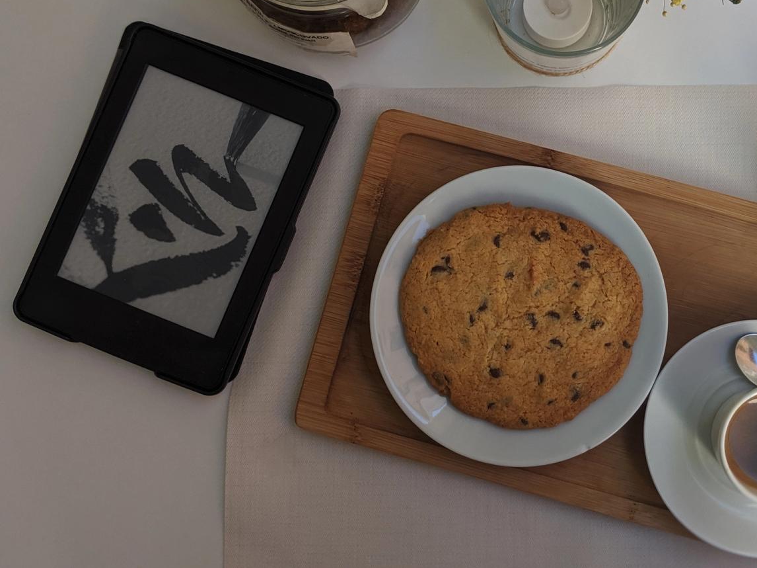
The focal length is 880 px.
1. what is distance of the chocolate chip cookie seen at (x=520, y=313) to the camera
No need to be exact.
0.46 metres
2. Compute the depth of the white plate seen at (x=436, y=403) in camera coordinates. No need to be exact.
0.47 metres
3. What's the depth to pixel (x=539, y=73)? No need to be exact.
0.51 metres
